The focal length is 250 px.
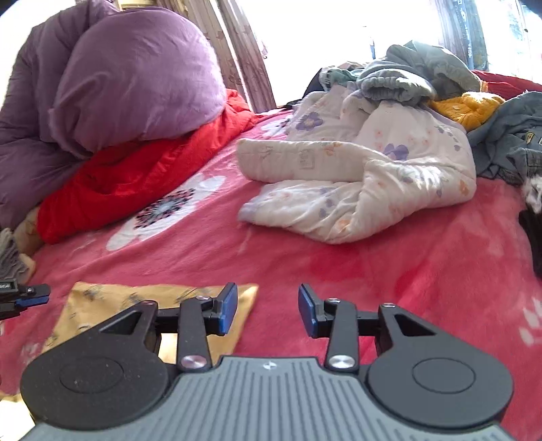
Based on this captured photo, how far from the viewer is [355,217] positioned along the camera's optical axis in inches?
8.10

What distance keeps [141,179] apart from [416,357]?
20.18 inches

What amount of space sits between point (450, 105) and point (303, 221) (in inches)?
12.06

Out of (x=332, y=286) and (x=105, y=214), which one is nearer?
(x=332, y=286)

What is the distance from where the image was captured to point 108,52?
1.079 ft

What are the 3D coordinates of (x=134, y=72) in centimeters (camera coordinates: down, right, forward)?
(-29.5, -25.1, 36.2)

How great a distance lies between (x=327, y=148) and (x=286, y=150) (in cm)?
6.1

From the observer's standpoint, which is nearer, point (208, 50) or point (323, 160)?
point (323, 160)

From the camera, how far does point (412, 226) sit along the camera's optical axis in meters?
0.204

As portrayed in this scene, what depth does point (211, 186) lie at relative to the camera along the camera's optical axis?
0.435m

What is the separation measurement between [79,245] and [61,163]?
1.005 feet

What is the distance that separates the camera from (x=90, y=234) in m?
0.437

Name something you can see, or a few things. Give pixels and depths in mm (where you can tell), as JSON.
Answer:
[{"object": "pink blanket", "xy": [390, 271], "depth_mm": 179}, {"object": "folded yellow cloth", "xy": [141, 295]}]

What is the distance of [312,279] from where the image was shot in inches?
7.92

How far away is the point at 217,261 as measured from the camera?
0.834 feet

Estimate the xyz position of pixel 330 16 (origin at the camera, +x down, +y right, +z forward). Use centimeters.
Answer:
(-247.0, 73.8, 210.0)

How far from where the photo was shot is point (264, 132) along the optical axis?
624 mm

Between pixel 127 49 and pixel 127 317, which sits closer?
pixel 127 317
